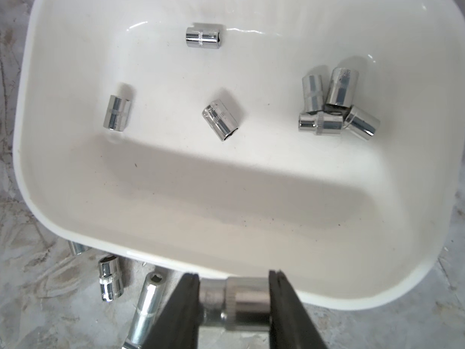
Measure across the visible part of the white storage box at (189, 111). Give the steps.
True span ≈ 24.6 cm
Edges: (19, 88), (463, 149)
Span in pixels = √((463 - 19)² + (149 - 88)²) = 448 px
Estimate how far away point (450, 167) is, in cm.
12.2
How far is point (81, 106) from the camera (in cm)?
19.8
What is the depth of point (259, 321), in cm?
7.8
